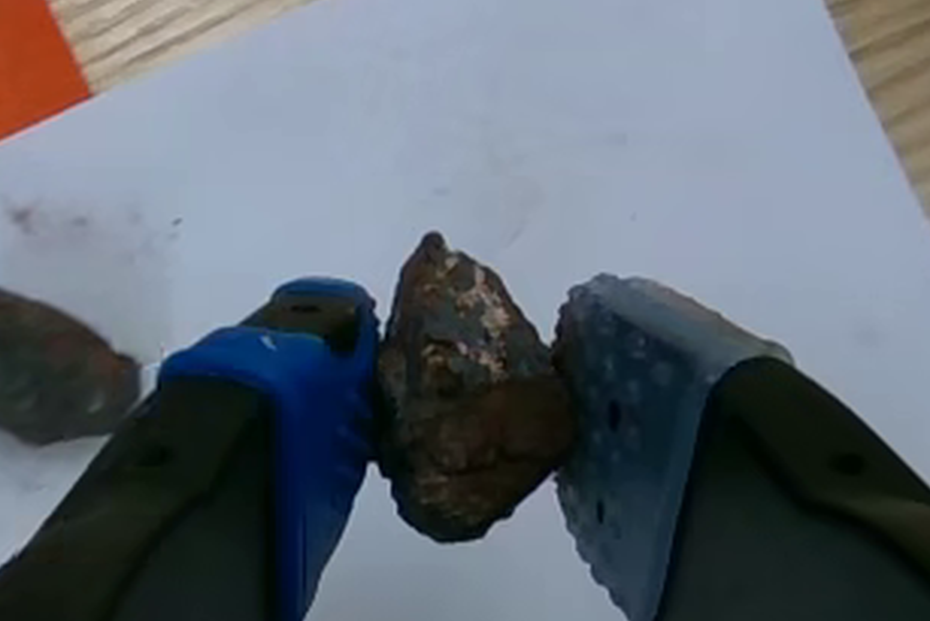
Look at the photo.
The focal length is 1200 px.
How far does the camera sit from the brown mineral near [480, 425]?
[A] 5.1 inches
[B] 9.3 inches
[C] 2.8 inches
A
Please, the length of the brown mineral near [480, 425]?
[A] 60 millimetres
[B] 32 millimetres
B
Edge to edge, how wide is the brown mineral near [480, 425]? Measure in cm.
2.1 centimetres
